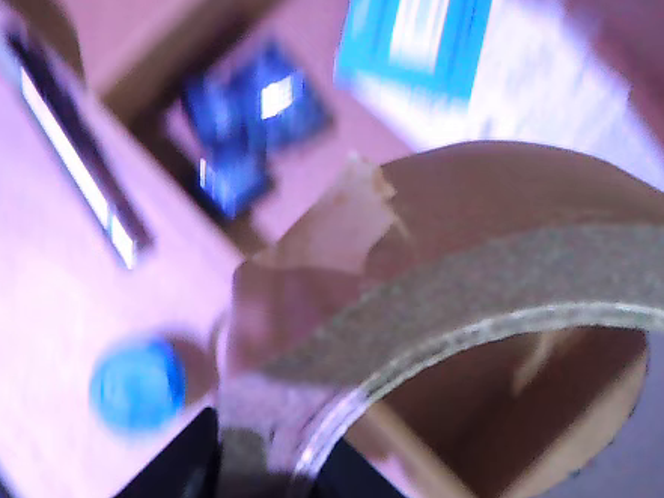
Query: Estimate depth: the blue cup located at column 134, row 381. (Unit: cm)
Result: 26.3 cm
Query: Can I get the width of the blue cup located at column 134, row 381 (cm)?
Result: 3.6 cm
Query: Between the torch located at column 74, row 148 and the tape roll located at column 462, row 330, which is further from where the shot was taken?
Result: the torch
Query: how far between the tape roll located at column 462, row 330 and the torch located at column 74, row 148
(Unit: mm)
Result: 238 mm
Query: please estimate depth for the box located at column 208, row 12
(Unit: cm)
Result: 26.7 cm
